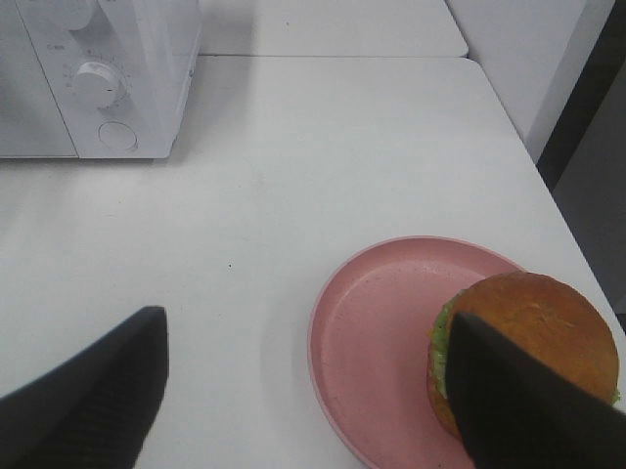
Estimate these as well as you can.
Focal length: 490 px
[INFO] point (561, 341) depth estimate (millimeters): 278
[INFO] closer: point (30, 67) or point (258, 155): point (30, 67)
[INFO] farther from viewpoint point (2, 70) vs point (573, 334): point (2, 70)
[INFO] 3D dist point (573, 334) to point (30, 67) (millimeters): 463
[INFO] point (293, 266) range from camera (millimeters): 438
